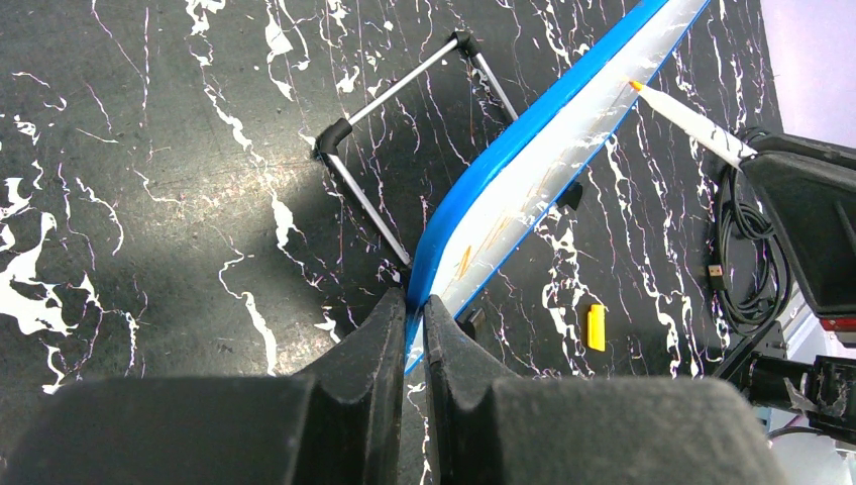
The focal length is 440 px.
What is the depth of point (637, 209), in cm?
44.2
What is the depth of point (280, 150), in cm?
26.0
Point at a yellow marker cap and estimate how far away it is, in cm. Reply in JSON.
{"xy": [599, 310], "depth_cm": 40.0}
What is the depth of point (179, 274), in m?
0.232
